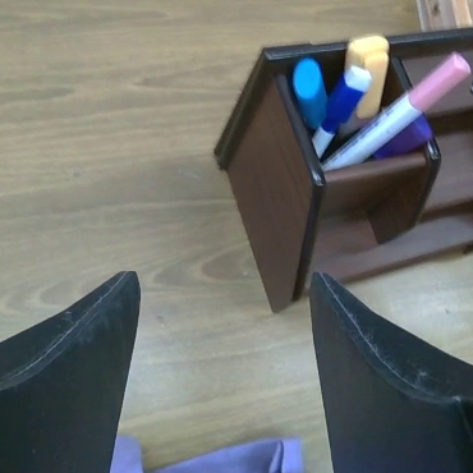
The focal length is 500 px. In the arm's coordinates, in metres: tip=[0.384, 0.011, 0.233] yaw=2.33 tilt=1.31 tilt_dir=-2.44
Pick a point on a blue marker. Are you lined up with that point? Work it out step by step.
Blue marker: pixel (308, 81)
Where the gripper would land if lowered vertically: (170, 376)
Error right in the picture ≈ 0.056 m
Error up in the picture ≈ 0.136 m
Picture right, in the arm's axes = (cos(yaw), sin(yaw)) = (cos(2.33), sin(2.33)) = (-0.688, 0.725)
Picture up, in the arm's axes = (-sin(yaw), cos(yaw)) = (-0.725, -0.688)
Move = error right * picture right + error up * picture up = 0.056 * (-0.688, 0.725) + 0.136 * (-0.725, -0.688) = (-0.137, -0.053) m
Target = tip + move = (0.384, 0.011) + (-0.137, -0.053) = (0.247, -0.042) m
Length of the move = sqrt((-0.137)^2 + (-0.053)^2) = 0.147 m
Lined up (within 0.02 m)? 0.147 >= 0.02, so no
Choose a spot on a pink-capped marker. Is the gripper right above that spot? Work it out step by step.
Pink-capped marker: pixel (455, 68)
Where the gripper would land if lowered vertically: (170, 376)
Error right in the picture ≈ 0.114 m
Error up in the picture ≈ 0.120 m
Picture right, in the arm's axes = (cos(yaw), sin(yaw)) = (cos(2.33), sin(2.33)) = (-0.688, 0.725)
Picture up, in the arm's axes = (-sin(yaw), cos(yaw)) = (-0.725, -0.688)
Move = error right * picture right + error up * picture up = 0.114 * (-0.688, 0.725) + 0.120 * (-0.725, -0.688) = (-0.165, 0.000) m
Target = tip + move = (0.384, 0.011) + (-0.165, 0.000) = (0.219, 0.011) m
Length of the move = sqrt((-0.165)^2 + 0.000^2) = 0.165 m
Lined up (within 0.02 m)? 0.165 >= 0.02, so no
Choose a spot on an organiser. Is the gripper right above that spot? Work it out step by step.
Organiser: pixel (371, 217)
Where the gripper would land if lowered vertically: (170, 376)
Error right in the picture ≈ 0.133 m
Error up in the picture ≈ 0.105 m
Picture right, in the arm's axes = (cos(yaw), sin(yaw)) = (cos(2.33), sin(2.33)) = (-0.688, 0.725)
Picture up, in the arm's axes = (-sin(yaw), cos(yaw)) = (-0.725, -0.688)
Move = error right * picture right + error up * picture up = 0.133 * (-0.688, 0.725) + 0.105 * (-0.725, -0.688) = (-0.168, 0.024) m
Target = tip + move = (0.384, 0.011) + (-0.168, 0.024) = (0.216, 0.035) m
Length of the move = sqrt((-0.168)^2 + 0.024^2) = 0.170 m
Lined up (within 0.02 m)? 0.170 >= 0.02, so no
